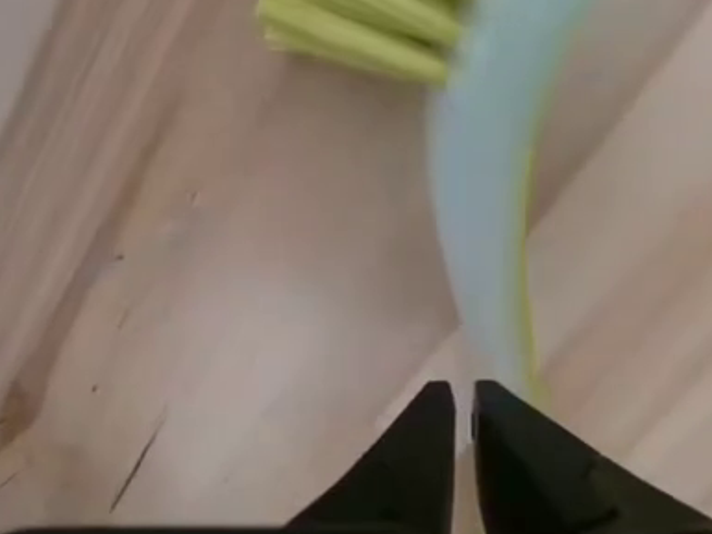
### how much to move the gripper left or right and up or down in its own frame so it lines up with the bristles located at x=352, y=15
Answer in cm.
In the end effector's frame, pointing the fingers straight at the bristles located at x=352, y=15 calls for a shift of 2.0 cm to the left and 6.7 cm up.

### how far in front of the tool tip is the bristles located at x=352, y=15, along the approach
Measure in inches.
0.5 in in the pointing direction.

